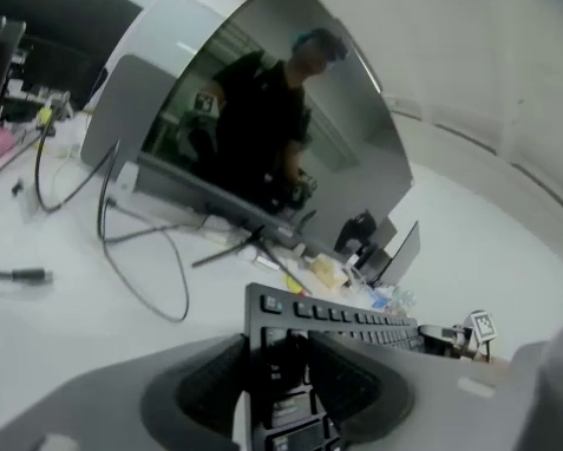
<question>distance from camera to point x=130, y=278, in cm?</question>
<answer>18.4</answer>
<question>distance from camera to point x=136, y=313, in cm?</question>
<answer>15.5</answer>
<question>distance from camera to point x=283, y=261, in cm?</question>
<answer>55.1</answer>
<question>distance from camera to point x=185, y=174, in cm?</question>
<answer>25.8</answer>
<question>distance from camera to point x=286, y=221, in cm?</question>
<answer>39.8</answer>
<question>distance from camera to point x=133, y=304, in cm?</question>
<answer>16.2</answer>
